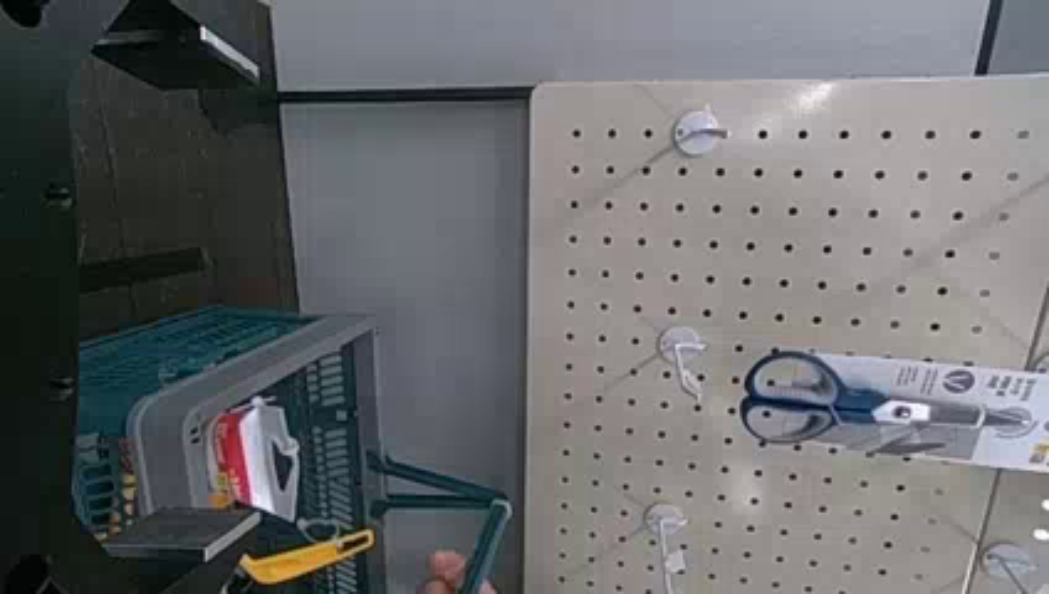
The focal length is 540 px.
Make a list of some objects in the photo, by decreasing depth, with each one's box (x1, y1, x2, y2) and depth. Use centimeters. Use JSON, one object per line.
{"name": "white plastic hook", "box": [646, 505, 688, 594], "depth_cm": 50.1}
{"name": "white plastic hook", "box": [658, 327, 708, 401], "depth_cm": 45.6}
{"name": "white plastic hook", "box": [982, 542, 1039, 594], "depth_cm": 45.2}
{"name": "white pegboard", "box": [524, 77, 1049, 594], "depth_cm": 44.1}
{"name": "white plastic hook", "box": [673, 106, 730, 156], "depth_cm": 41.9}
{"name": "blue scissors", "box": [740, 351, 1027, 443], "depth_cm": 36.4}

